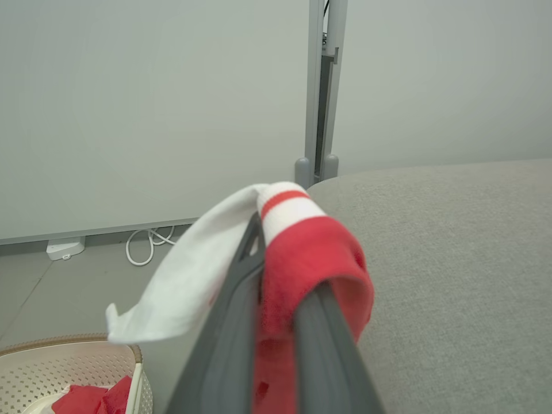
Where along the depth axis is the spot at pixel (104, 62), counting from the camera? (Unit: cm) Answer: 55.1 cm
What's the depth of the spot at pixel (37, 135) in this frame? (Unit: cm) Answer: 61.5 cm
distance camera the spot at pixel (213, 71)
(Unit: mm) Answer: 590 mm
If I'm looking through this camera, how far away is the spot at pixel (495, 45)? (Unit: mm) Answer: 619 mm
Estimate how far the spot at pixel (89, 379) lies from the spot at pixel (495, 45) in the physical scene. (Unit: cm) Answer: 109.1 cm
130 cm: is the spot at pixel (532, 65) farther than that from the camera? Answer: No
